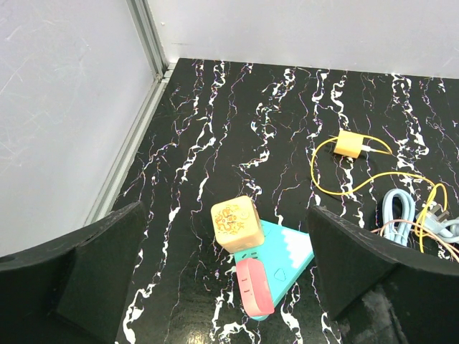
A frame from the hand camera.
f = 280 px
Tell me the coordinates of the teal triangle in the camera's frame of reference, where the axes are x right, y down, z forward, in inches. 3.1, 4.1, 15.0
